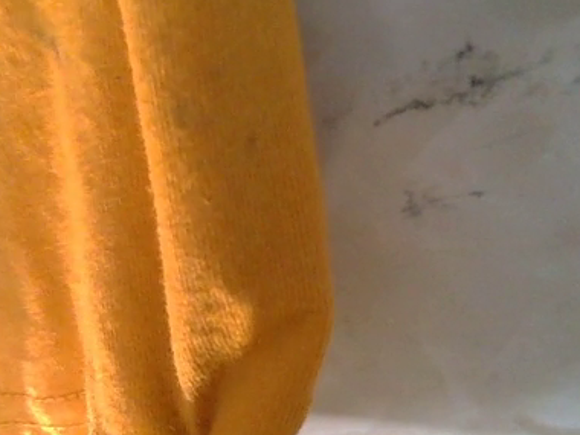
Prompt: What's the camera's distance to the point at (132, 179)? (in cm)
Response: 8.3 centimetres.

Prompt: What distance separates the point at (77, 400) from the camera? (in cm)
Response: 10.5 centimetres.

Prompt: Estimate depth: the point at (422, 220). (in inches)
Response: 3.3 inches.

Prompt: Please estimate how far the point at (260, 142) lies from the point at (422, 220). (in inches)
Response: 1.0 inches.

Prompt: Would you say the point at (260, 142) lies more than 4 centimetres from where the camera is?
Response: Yep.

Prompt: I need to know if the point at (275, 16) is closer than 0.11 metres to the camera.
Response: Yep.

